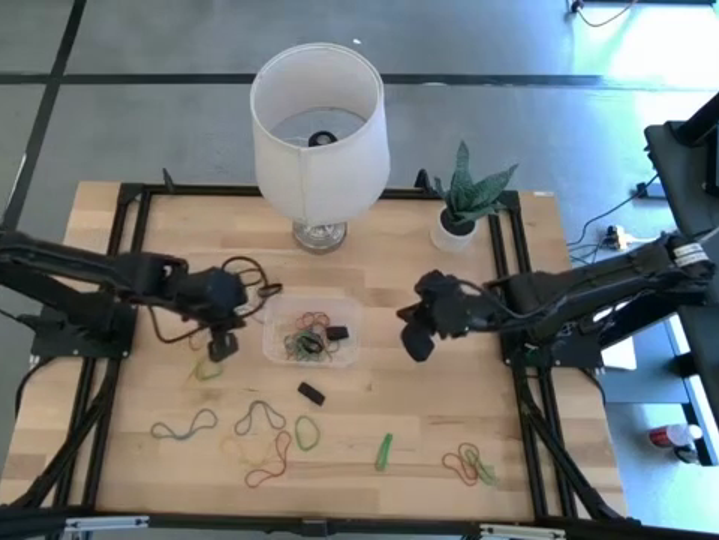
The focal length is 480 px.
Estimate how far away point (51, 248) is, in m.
0.690
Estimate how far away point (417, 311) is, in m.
0.849
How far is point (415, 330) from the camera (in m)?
0.798
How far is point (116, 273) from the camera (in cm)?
70.6
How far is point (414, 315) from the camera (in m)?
0.842
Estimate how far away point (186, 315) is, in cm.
80.0
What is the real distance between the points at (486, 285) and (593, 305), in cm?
24.5
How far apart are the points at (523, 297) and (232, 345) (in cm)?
46.6
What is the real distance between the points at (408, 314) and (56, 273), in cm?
58.7
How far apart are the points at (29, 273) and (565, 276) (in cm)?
85.0
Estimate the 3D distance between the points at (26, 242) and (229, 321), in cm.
34.1
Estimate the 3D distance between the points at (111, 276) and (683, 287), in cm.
84.6
